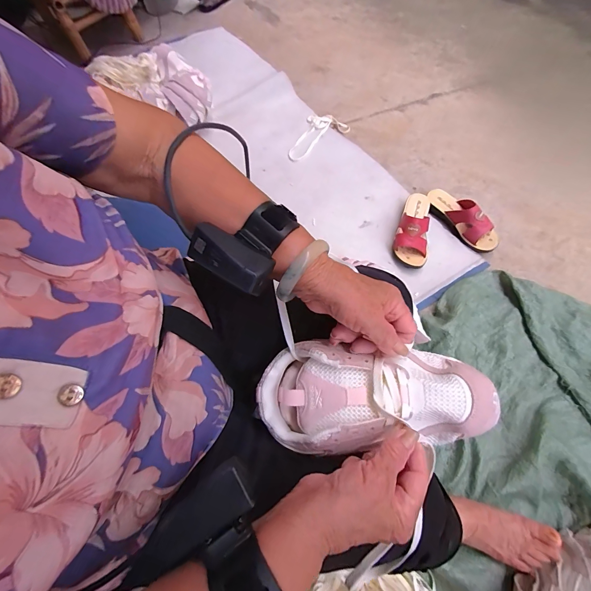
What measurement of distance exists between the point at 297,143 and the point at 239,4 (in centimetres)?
101.5

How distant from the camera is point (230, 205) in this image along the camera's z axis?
276 mm

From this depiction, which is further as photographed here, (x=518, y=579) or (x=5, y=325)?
(x=518, y=579)

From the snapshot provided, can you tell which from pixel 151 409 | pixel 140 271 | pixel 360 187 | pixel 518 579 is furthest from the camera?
pixel 360 187

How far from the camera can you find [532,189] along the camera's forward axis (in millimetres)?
905

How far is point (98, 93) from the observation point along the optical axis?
0.223 metres

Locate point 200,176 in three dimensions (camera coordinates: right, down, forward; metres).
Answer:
(-0.082, -0.103, 0.275)

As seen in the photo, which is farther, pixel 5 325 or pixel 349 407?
pixel 349 407

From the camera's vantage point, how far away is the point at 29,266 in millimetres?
175

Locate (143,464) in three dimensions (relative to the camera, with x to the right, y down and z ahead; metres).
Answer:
(-0.123, 0.138, 0.260)

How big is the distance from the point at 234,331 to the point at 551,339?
2.422 ft

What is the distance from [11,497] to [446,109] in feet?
4.492

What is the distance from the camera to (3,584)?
15.3 centimetres

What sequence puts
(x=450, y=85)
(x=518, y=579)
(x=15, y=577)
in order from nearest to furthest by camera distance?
(x=15, y=577) < (x=518, y=579) < (x=450, y=85)

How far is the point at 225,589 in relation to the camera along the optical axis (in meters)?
0.193

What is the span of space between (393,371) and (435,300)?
0.568 metres

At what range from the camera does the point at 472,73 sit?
1199 mm

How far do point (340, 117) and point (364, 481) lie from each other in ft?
3.891

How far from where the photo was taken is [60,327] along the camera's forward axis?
0.186 metres

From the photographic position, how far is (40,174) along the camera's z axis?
0.179 m

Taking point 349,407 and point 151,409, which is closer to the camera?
point 151,409

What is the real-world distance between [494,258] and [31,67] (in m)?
0.945

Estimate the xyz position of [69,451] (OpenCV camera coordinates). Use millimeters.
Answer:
(-130, 90, 184)
